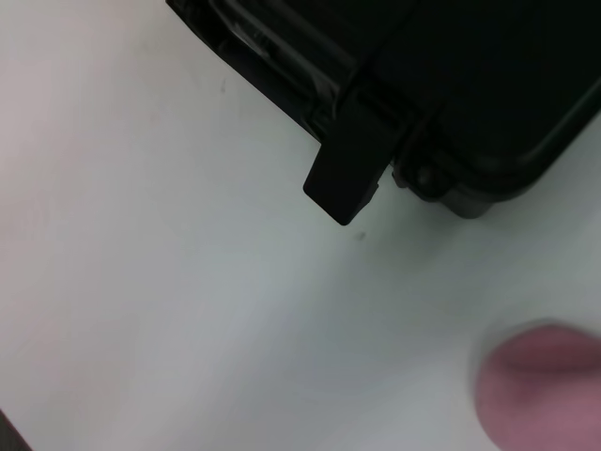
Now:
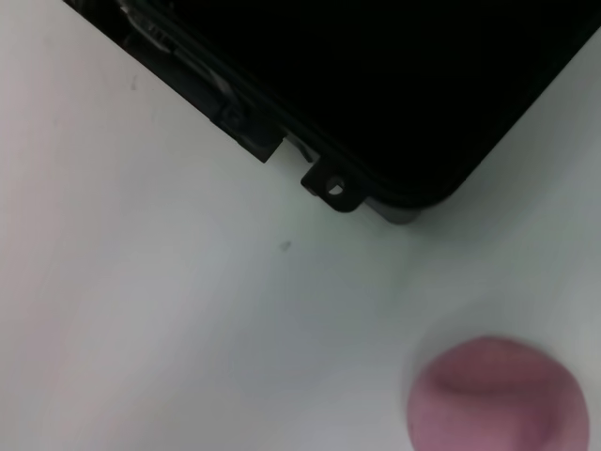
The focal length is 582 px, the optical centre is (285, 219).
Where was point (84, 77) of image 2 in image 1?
[178, 80]
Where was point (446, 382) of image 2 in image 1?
[513, 364]
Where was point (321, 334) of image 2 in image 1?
[392, 319]
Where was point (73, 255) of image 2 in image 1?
[166, 240]
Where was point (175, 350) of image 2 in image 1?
[256, 329]
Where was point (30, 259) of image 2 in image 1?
[127, 243]
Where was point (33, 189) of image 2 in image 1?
[131, 180]
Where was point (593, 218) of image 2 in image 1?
out of view
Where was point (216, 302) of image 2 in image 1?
[295, 286]
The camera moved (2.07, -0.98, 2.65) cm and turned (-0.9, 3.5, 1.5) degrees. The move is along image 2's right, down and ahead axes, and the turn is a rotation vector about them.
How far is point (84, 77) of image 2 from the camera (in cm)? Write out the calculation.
Match in image 1: (178, 80)
Lens distortion: small
With the camera's turn undone = (178, 80) rotated by (0.9, -3.5, -1.5) degrees = (136, 72)
Disparity in x = 136 - 84 = 52 px
Pixels from centre = 136 - 285 = -149 px
Depth = (focal length * move right - pixels from centre * move ahead) / disparity = (582 * 2.07 - (-149) * 2.65) / 52 = (1204.74 - (-394.85)) / 52 = 1599.59 / 52 = 30.8 cm
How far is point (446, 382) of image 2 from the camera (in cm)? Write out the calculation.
Match in image 1: (513, 364)
Lens distortion: small
With the camera's turn undone = (513, 364) rotated by (0.9, -3.5, -1.5) degrees = (476, 346)
Disparity in y = 346 - 382 = -36 px
Pixels from centre = 346 - 219 = 127 px
Depth = (focal length * move down - pixels from centre * move ahead) / disparity = (582 * (-0.98) - 127 * 2.65) / (-36) = (-570.36 - 336.55) / (-36) = -906.91 / (-36) = 25.2 cm
